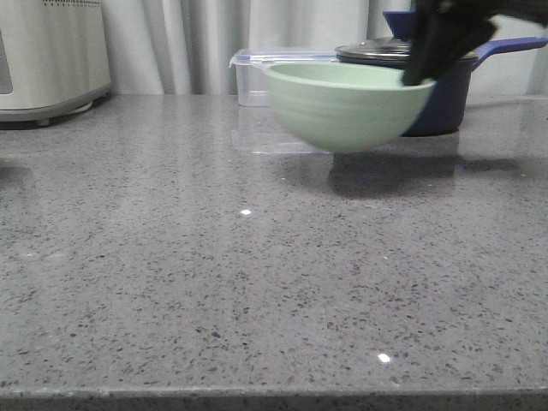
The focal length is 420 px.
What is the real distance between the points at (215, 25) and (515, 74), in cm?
53.7
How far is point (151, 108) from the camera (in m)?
0.76
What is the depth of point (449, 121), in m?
0.50
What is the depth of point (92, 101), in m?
0.62
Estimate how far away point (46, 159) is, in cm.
53.1
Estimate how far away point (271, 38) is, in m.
0.73
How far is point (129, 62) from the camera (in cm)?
72.4
